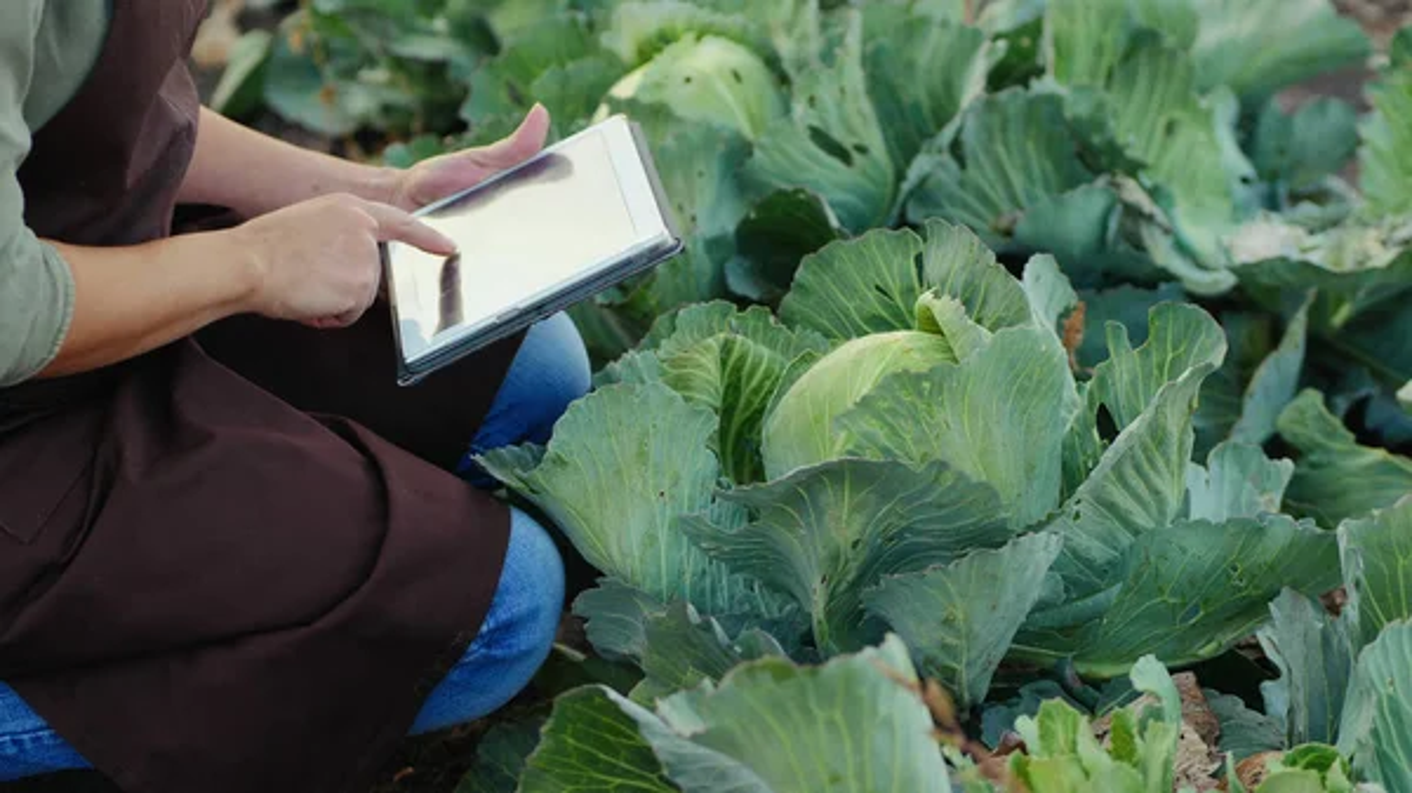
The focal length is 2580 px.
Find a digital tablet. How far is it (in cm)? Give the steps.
Pixel: (528, 245)
Edge pixels: (396, 330), (653, 168)
Span in the image = √((653 - 396)² + (330 - 168)²) = 304 px
Real span ≈ 23.7 cm
Distance from the camera = focal length × real span / span in the image = 2580 × 23.7 / 304 = 201.1 cm
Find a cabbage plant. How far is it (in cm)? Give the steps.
Pixel: (916, 483)
Edge pixels: (485, 462), (1333, 540)
Span in the image = √((1333 - 485)² + (540 - 462)²) = 852 px
Real span ≈ 63.9 cm
Distance from the camera = focal length × real span / span in the image = 2580 × 63.9 / 852 = 193.5 cm
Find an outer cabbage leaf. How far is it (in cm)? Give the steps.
Pixel: (1128, 469)
Edge pixels: (1050, 655), (1194, 309)
Span in the image = √((1194 - 1050)² + (655 - 309)²) = 375 px
Real span ≈ 28.4 cm
Distance from the camera = focal length × real span / span in the image = 2580 × 28.4 / 375 = 195.4 cm
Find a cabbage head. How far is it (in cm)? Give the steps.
Pixel: (841, 394)
Edge pixels: (766, 455), (923, 332)
Span in the image = √((923 - 766)² + (455 - 332)²) = 199 px
Real span ≈ 15.0 cm
Distance from the camera = focal length × real span / span in the image = 2580 × 15.0 / 199 = 194.5 cm
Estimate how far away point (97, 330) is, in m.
1.75
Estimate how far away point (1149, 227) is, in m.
2.50
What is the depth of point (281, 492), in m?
1.88
